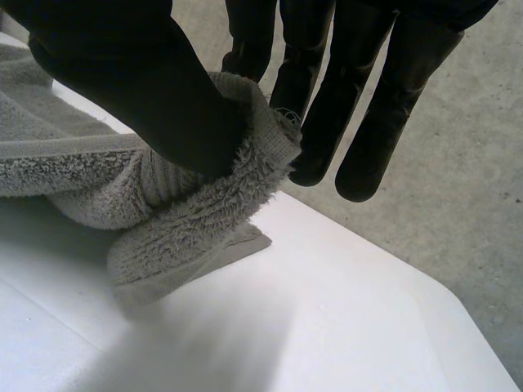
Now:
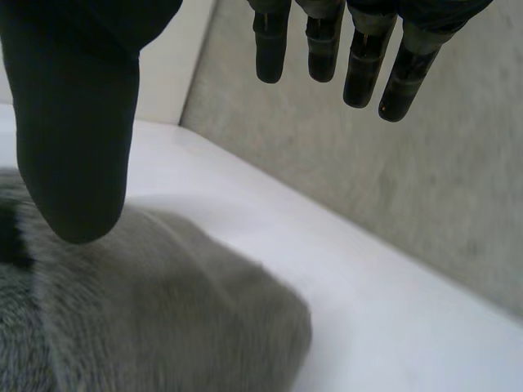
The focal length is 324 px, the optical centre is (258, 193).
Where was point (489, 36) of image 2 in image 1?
out of view
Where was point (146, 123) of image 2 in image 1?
out of view
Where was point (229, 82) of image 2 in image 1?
out of view
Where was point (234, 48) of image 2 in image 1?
out of view
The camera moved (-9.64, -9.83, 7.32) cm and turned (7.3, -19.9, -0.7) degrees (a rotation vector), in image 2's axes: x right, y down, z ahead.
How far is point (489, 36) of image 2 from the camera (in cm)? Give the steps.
In image 1: out of view, so can't triangulate
Estimated depth ≈ 52.9 cm
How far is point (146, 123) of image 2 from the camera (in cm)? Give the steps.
In image 1: out of view, so can't triangulate
Estimated depth ≈ 82.7 cm
